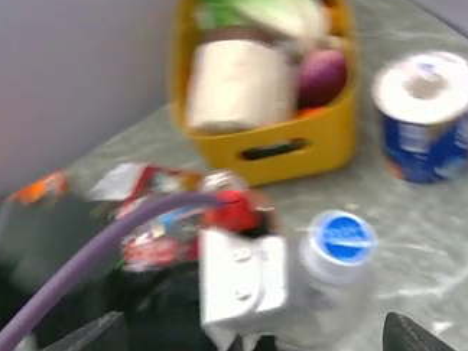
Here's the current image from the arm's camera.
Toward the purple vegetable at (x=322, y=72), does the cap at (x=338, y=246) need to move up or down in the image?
up
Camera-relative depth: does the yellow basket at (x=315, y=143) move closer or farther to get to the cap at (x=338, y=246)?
closer
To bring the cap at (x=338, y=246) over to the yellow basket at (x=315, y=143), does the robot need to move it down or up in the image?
up
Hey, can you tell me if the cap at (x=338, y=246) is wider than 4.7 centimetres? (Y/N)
N
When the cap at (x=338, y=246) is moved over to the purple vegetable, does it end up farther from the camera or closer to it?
farther
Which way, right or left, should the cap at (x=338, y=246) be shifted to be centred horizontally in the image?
left
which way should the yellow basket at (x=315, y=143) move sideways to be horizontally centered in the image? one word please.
left
